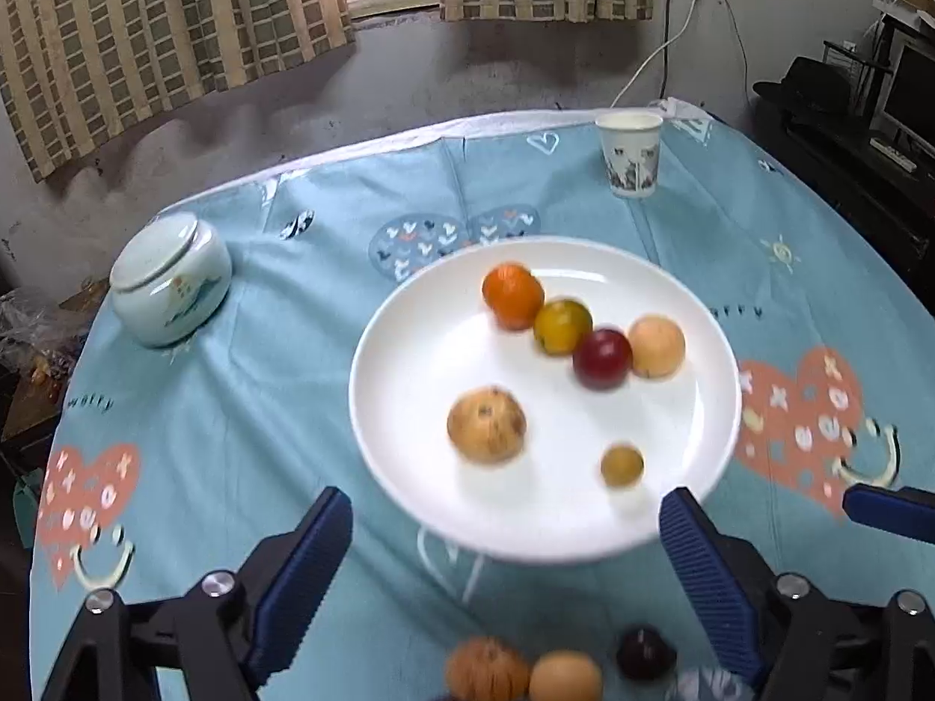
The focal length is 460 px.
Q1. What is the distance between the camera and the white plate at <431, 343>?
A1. 33.4 centimeters

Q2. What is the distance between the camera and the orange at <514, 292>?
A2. 31.7 centimeters

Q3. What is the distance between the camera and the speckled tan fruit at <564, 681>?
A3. 17.7 centimeters

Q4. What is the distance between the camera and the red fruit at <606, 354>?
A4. 28.3 centimeters

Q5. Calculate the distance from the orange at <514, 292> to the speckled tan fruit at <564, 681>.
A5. 24.3 centimeters

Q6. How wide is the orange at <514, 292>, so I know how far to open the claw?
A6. 3.9 centimeters

